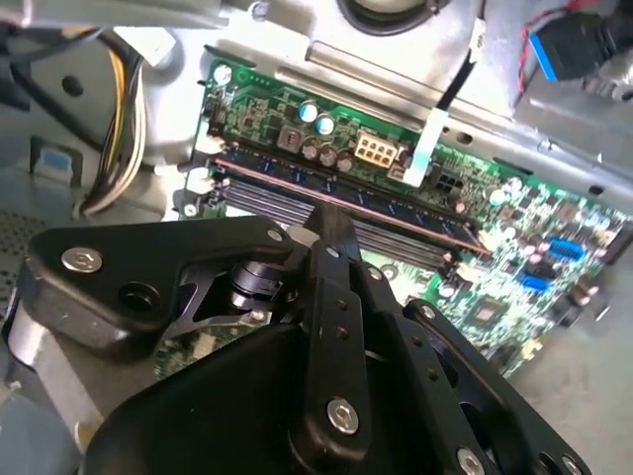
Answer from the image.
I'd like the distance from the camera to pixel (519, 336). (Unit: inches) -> Along the camera's viewing axis, pixel (519, 336) is 10.1 inches out.
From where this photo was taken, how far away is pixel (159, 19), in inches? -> The camera is separated from pixel (159, 19) by 3.8 inches.
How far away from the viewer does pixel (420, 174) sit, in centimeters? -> The depth of pixel (420, 174) is 18.1 centimeters.
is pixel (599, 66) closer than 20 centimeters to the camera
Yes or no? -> Yes.
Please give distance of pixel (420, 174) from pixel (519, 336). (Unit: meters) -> The segment joining pixel (420, 174) and pixel (519, 336) has a length of 0.149 meters.
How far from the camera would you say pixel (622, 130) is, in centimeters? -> The estimated depth of pixel (622, 130) from the camera is 13.3 centimeters.
